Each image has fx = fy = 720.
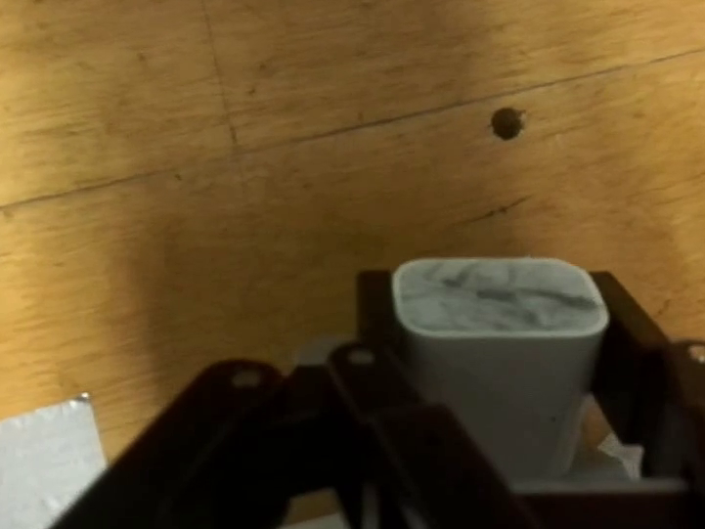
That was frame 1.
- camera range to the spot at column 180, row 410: 107 mm
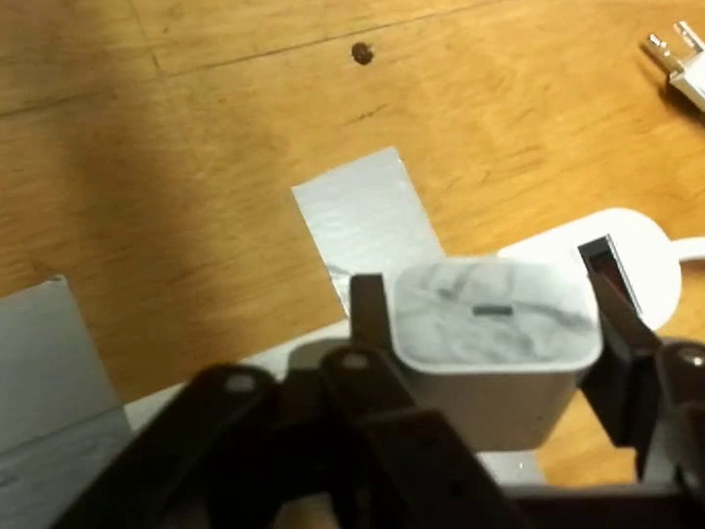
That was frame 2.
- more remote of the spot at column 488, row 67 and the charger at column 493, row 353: the spot at column 488, row 67
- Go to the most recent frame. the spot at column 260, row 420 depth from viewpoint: 110 mm
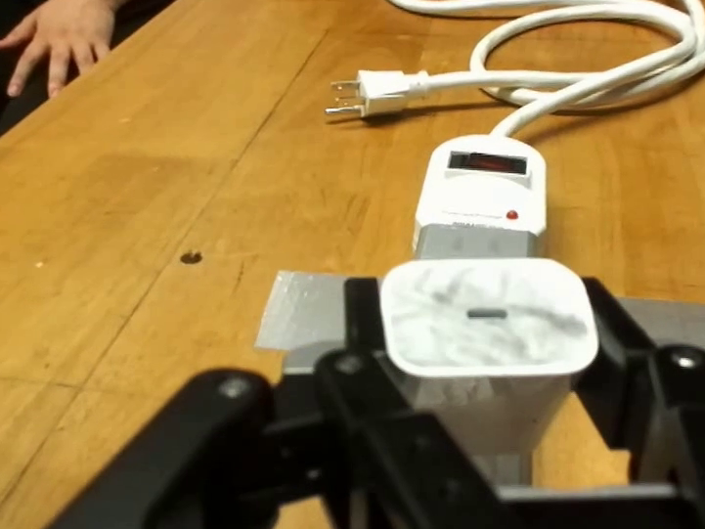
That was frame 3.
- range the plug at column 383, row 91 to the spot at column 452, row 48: 125 mm
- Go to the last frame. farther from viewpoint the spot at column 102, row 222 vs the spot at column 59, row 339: the spot at column 102, row 222
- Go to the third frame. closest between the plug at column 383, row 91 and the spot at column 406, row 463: the spot at column 406, row 463
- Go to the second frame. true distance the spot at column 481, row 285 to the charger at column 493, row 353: 16 mm
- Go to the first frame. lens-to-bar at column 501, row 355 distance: 147 mm
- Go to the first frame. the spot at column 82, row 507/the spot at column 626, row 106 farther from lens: the spot at column 626, row 106
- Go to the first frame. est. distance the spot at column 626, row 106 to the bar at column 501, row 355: 103 mm
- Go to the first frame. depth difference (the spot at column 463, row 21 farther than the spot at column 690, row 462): 119 mm
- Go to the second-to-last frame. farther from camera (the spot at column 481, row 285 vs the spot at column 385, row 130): the spot at column 385, row 130
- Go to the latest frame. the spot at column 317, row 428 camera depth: 116 mm
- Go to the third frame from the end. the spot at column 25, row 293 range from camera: 206 mm
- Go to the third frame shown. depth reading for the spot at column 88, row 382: 255 mm
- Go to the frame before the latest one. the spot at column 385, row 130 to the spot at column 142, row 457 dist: 208 mm
